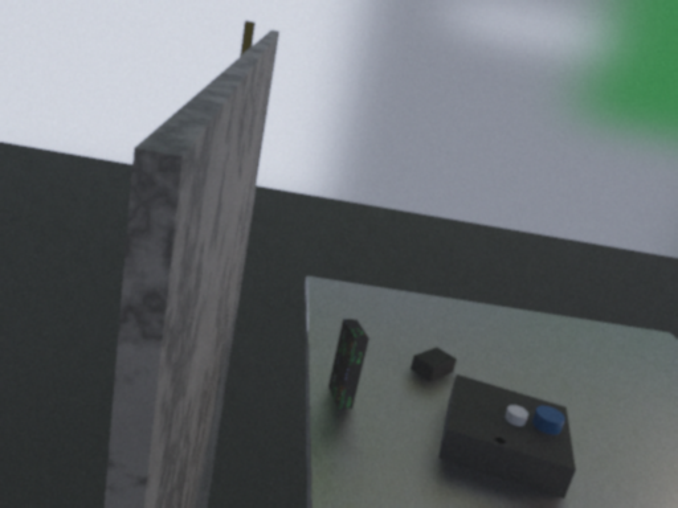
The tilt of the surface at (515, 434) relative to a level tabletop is 0 degrees.
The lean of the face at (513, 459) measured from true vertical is 0 degrees.
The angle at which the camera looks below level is 20 degrees.
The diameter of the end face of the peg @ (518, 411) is 3 cm.
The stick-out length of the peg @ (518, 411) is 2 cm.
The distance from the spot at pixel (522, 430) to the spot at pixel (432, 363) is 26 cm.
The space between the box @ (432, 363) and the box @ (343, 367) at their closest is 18 cm.
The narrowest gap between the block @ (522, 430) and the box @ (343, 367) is 16 cm.
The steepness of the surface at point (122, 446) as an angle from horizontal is 90 degrees.
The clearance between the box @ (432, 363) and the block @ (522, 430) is 6 cm.
